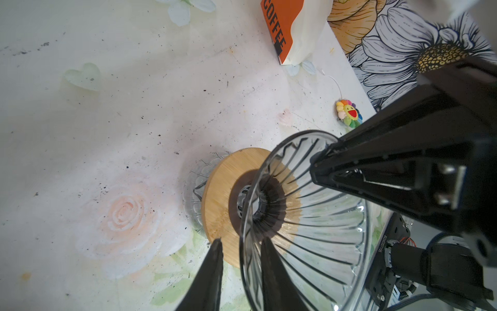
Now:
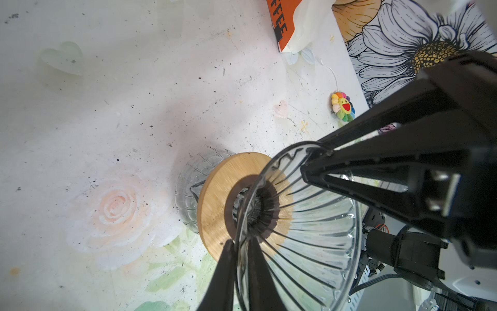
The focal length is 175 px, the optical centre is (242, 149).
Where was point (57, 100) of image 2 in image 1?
[76, 113]
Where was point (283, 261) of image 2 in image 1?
[292, 259]
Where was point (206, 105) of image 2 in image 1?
[211, 114]
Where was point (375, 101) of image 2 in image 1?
[383, 107]
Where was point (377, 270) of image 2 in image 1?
[408, 293]
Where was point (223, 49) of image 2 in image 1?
[226, 64]
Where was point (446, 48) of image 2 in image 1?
[450, 50]
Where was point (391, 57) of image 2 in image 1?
[394, 64]
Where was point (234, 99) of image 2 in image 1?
[238, 108]
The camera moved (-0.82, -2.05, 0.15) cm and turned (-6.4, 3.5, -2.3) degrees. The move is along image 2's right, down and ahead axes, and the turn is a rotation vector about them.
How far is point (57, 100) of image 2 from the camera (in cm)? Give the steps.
Match in image 1: (76, 113)
Lens distortion: small
Corrected for the turn = (76, 113) rotated by (6.4, -3.5, 2.3) degrees = (50, 81)
Shift in y = 81 - 100 = -19 px
Pixels from centre = 81 - 149 = -68 px
Depth = (focal length * move down - pixels from centre * move ahead) / shift = (175 * (-2.05) - (-68) * 0.15) / (-19) = (-358.75 - (-10.2)) / (-19) = -348.55 / (-19) = 18.3 cm
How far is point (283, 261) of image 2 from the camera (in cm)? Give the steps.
Match in image 1: (292, 259)
Lens distortion: small, but non-square pixels can throw off triangulation
Depth by eye: about 14.2 cm
